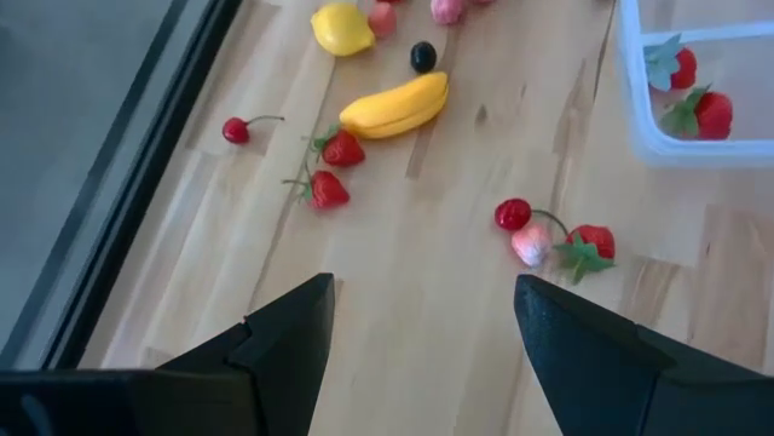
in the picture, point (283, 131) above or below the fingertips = above
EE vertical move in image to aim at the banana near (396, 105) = up
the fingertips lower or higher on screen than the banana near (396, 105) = lower
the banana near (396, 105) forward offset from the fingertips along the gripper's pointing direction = 227 mm
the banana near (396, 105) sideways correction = left 6 mm
